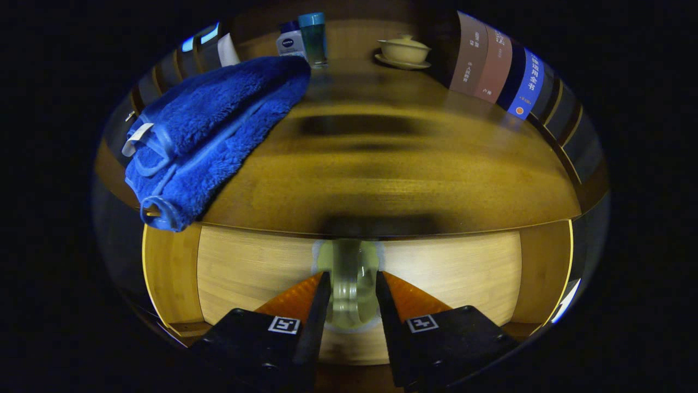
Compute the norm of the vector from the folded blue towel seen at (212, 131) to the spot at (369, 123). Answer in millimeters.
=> approximately 100mm
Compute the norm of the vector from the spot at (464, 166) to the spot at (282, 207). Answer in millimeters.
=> approximately 104mm
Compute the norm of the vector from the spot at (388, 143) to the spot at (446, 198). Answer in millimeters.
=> approximately 48mm
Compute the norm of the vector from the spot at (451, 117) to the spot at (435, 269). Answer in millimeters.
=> approximately 174mm
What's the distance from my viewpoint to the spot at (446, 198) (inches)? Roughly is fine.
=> approximately 3in
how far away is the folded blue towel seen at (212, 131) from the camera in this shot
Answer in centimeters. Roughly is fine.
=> approximately 7cm
